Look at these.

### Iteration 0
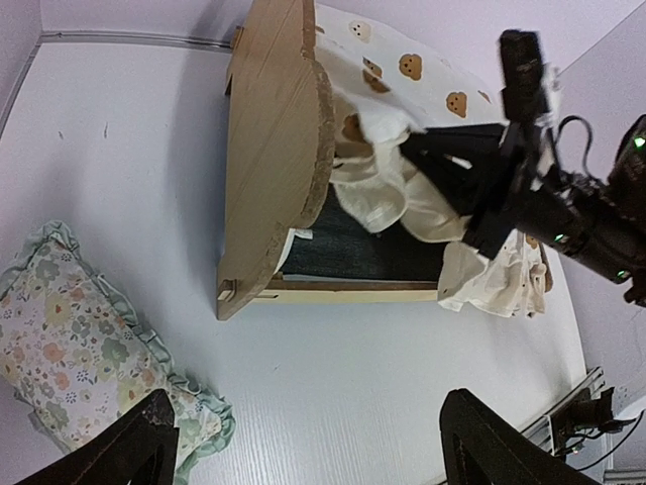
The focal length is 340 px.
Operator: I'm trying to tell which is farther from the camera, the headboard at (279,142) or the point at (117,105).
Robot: As for the headboard at (279,142) and the point at (117,105), the farther away is the point at (117,105).
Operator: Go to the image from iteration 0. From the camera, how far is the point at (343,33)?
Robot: In camera coordinates, the point at (343,33) has a depth of 39.4 cm.
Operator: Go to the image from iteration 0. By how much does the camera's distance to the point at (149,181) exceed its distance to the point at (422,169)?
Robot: The point at (149,181) sits deeper in the scene than the point at (422,169), by 13.1 cm.

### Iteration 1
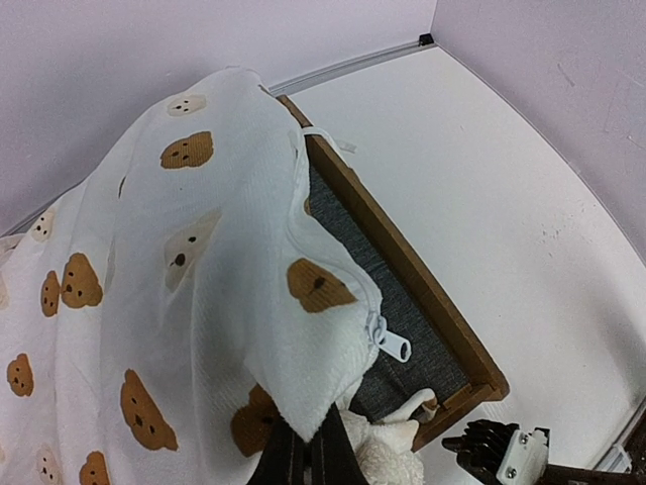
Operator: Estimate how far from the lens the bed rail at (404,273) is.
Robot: The camera sees the bed rail at (404,273) at a depth of 29.7 cm.
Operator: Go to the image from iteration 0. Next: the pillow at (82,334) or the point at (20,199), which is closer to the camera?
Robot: Checking the pillow at (82,334) against the point at (20,199), the one with less depth is the pillow at (82,334).

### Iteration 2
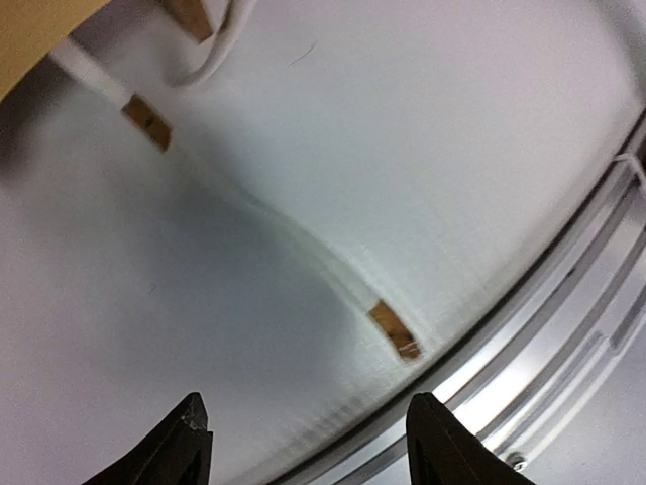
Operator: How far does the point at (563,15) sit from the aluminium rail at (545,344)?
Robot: A straight line from the aluminium rail at (545,344) to the point at (563,15) would be 20.4 cm long.

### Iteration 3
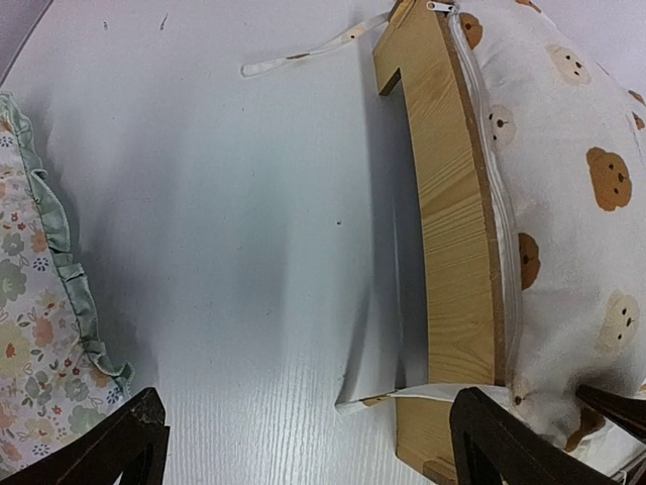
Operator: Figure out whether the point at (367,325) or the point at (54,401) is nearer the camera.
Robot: Of the point at (54,401) and the point at (367,325), the shallower in depth is the point at (54,401).
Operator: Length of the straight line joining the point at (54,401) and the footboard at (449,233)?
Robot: distance from the point at (54,401) to the footboard at (449,233) is roughly 25.7 cm

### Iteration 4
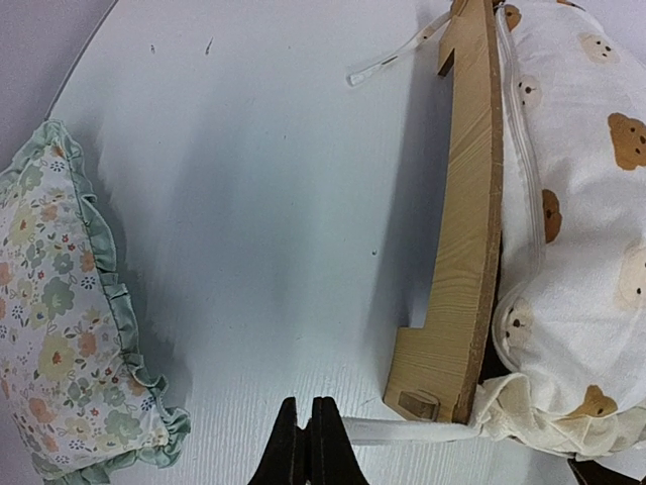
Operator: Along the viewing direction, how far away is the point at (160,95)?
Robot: The z-distance from the camera to the point at (160,95) is 28.8 cm.
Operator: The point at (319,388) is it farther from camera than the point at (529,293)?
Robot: yes
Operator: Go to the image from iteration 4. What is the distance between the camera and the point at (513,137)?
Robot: Seen from the camera, the point at (513,137) lies at a depth of 19.5 cm.

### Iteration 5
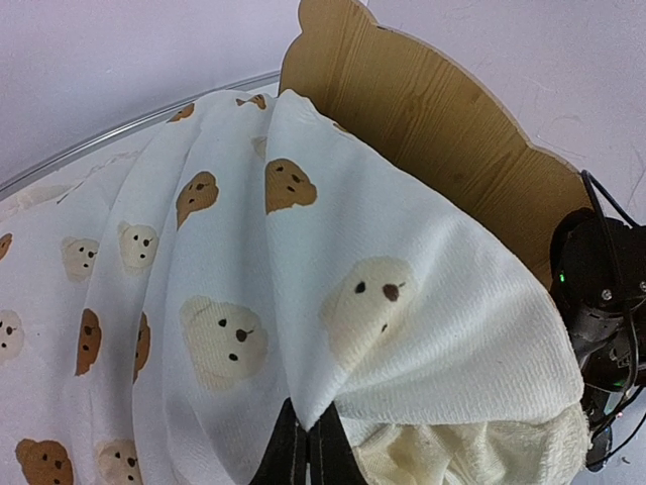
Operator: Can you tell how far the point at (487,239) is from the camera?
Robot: The z-distance from the camera to the point at (487,239) is 9.2 cm.
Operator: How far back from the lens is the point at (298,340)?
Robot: The z-distance from the camera to the point at (298,340) is 9.4 cm.
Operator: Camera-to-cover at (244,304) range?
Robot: The cover at (244,304) sits 14.6 cm from the camera.
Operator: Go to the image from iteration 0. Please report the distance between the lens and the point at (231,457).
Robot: Measured from the camera, the point at (231,457) is 29.7 cm away.
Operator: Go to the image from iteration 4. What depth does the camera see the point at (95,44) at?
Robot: The range from the camera to the point at (95,44) is 29.8 cm.
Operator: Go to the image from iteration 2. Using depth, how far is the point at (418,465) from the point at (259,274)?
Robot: In the real scene, the point at (418,465) and the point at (259,274) are separated by 9.5 cm, point to point.
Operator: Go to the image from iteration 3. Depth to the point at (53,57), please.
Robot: The camera depth at the point at (53,57) is 23.7 cm.
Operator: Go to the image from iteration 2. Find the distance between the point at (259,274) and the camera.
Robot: The picture puts the point at (259,274) at a depth of 14.1 cm.
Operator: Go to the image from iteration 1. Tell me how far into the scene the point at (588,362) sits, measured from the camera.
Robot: The range from the camera to the point at (588,362) is 32.4 cm.
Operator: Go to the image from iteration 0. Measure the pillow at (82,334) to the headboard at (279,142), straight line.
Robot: The 3D distance between the pillow at (82,334) and the headboard at (279,142) comes to 22.0 cm.
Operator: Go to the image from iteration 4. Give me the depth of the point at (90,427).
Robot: Looking through the camera, the point at (90,427) is about 16.4 cm away.
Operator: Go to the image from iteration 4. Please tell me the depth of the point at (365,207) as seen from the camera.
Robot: Along the camera's viewing axis, the point at (365,207) is 28.1 cm out.
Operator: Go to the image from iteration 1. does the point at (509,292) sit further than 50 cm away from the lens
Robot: no
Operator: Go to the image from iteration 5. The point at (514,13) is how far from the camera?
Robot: The camera depth at the point at (514,13) is 41.4 cm.
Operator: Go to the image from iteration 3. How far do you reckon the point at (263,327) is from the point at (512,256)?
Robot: Straight-line distance, the point at (263,327) to the point at (512,256): 17.0 cm.
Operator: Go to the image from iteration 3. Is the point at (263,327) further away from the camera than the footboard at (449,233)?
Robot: yes
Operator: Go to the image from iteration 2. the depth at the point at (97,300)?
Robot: The point at (97,300) is at a depth of 13.7 cm.
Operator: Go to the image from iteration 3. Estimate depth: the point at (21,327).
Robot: Looking through the camera, the point at (21,327) is about 13.4 cm away.
